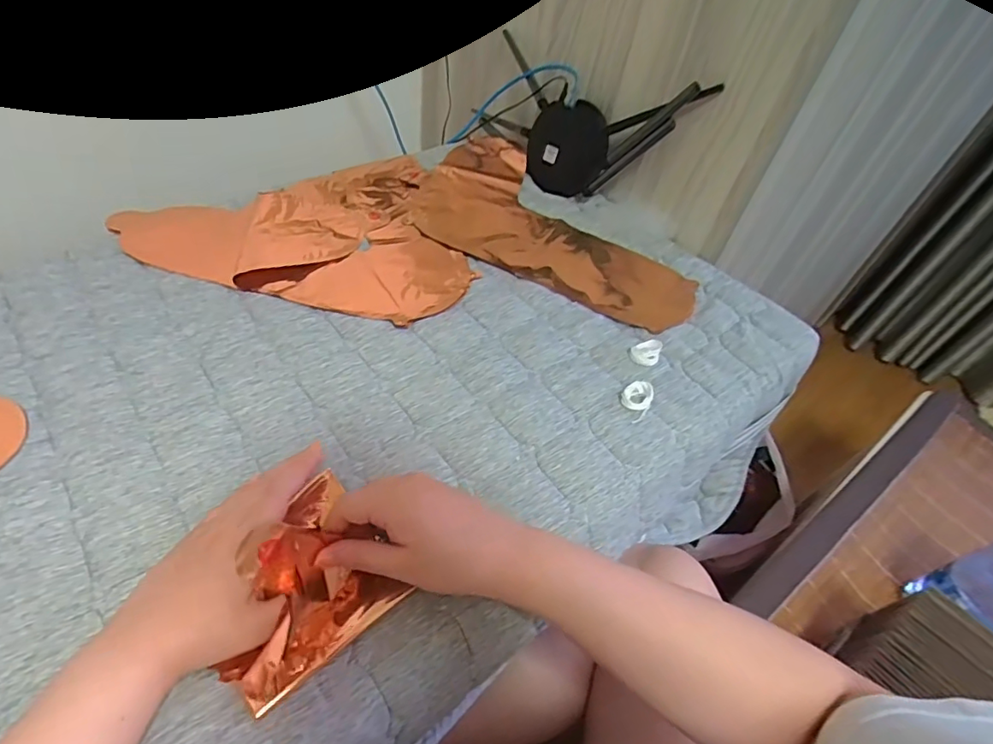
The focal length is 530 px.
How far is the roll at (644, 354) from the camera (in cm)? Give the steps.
Opposite edges: (629, 352), (661, 352)
Real size: about 3.3 cm
Apparent size = 661 - 629 = 32 px
Depth = focal length * real size / apparent size = 530 * 3.3 / 32 = 54.7 cm
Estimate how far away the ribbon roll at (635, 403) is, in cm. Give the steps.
Opposite edges: (621, 405), (651, 384)
Real size: about 3.5 cm
Apparent size = sqrt((651 - 621)^2 + (405 - 384)^2) = 37 px
Depth = focal length * real size / apparent size = 530 * 3.5 / 37 = 50.1 cm
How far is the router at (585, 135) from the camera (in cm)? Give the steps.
Opposite edges: (502, 34), (724, 88)
Real size: about 30.0 cm
Apparent size = sqrt((724 - 502)^2 + (88 - 34)^2) = 228 px
Depth = focal length * real size / apparent size = 530 * 30.0 / 228 = 69.7 cm
